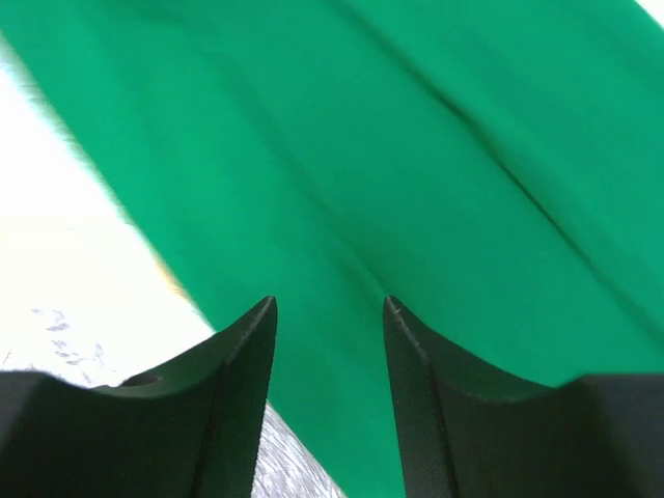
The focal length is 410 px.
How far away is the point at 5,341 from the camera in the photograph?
0.249 meters

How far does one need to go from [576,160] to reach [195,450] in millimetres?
213

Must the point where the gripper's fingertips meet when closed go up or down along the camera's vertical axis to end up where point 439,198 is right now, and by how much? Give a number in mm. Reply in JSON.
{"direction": "up", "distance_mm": 48}

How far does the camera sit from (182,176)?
0.229 m

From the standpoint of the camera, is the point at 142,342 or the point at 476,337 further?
the point at 142,342

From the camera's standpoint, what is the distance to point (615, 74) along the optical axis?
198mm

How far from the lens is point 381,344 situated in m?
0.221

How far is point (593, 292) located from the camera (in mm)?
207

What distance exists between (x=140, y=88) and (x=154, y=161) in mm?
42

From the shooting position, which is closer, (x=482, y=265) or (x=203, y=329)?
(x=482, y=265)

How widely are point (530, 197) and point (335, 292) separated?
112mm

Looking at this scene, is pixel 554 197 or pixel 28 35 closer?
pixel 554 197

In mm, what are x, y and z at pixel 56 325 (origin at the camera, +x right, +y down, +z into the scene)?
(-167, 43, 244)

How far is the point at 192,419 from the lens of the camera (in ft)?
0.205

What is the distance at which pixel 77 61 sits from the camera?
0.232 m

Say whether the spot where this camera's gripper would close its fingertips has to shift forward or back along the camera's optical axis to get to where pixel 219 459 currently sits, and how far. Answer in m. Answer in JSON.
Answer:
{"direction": "back", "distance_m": 0.072}

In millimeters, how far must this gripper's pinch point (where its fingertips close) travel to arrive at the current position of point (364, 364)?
87

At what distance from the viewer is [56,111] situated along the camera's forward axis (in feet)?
0.771

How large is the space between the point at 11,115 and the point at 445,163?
0.833ft

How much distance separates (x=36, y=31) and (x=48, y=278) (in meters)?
0.144

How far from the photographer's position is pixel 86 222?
0.238 metres

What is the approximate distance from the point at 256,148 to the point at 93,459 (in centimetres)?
19.7

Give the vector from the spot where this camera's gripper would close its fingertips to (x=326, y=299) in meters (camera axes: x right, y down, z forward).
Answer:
(-0.002, 0.006, 0.074)

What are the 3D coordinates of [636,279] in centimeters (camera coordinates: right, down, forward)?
(15.1, 1.3, 20.1)

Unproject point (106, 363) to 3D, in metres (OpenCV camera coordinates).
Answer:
(-0.135, 0.066, 0.242)
